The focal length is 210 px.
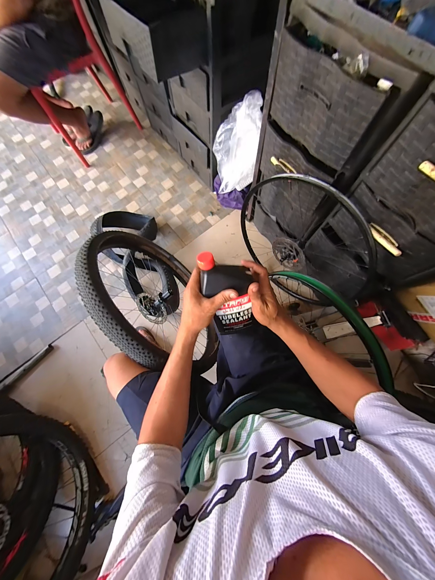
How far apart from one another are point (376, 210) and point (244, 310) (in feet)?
1.58

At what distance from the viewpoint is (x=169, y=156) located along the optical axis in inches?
56.13

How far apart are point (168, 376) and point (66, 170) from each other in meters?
1.72

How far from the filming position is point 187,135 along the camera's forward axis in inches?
44.73

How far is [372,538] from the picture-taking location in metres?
0.15

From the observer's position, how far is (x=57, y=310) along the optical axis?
1170 mm

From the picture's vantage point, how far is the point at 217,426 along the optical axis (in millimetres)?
446

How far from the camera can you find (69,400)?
104.4 cm

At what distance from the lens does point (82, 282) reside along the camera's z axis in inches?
22.32

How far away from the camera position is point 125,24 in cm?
64.4

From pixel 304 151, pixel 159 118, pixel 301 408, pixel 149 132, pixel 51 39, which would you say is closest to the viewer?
pixel 301 408

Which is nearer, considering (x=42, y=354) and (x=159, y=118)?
(x=42, y=354)

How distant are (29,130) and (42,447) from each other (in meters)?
2.09

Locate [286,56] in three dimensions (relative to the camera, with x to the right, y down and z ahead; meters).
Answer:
(0.166, -0.562, 0.504)

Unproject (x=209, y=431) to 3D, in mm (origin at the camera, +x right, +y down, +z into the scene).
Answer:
(-18, 314, 467)

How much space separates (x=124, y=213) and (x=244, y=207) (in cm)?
71.9

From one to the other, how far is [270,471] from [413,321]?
2.967 ft

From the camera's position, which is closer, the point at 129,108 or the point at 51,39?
the point at 51,39

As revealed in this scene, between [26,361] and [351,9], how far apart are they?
1.68 metres

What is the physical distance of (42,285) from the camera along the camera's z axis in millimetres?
1203

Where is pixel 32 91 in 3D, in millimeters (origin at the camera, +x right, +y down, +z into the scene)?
(-905, -974, 1029)

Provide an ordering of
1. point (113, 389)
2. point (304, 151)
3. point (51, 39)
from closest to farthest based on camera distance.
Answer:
point (113, 389) < point (304, 151) < point (51, 39)
